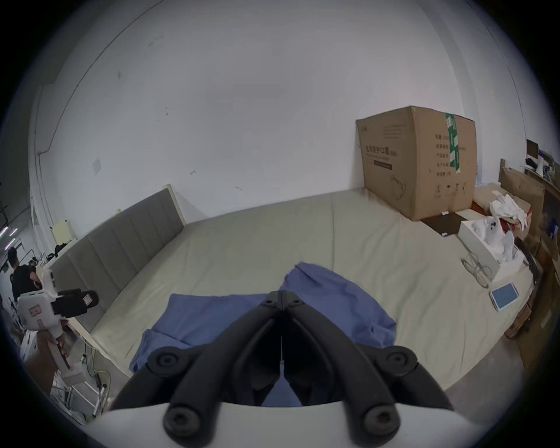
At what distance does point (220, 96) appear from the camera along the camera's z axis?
34.82 inches

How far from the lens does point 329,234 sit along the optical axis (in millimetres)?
664

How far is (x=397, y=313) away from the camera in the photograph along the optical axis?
288 mm

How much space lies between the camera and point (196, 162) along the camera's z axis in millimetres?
1099

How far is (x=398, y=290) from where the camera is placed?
34.1 cm

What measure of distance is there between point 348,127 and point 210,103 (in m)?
0.986

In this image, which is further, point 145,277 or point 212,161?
point 212,161

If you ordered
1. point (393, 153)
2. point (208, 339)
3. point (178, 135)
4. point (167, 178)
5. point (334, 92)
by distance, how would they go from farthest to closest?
point (167, 178) → point (178, 135) → point (334, 92) → point (393, 153) → point (208, 339)

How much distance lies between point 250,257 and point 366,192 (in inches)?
34.31

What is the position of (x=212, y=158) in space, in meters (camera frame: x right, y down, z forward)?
(-0.494, -0.480, 1.089)

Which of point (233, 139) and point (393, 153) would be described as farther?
point (233, 139)

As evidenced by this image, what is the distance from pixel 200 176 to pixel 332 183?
997 mm

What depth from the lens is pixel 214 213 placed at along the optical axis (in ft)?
4.207

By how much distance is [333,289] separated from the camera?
15.82 inches

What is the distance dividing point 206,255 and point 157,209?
652 mm

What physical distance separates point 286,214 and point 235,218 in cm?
37.3

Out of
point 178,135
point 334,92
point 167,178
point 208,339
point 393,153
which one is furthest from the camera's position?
point 167,178

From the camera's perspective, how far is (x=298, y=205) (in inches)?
41.57

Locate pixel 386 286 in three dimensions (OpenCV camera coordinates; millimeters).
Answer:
(290, 169, 371)

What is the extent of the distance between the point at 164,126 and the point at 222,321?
1417 millimetres

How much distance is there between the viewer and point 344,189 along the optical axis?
1.157m

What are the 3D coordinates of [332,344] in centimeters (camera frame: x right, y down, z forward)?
(2.2, 4.9, 5.4)

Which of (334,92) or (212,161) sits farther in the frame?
(212,161)
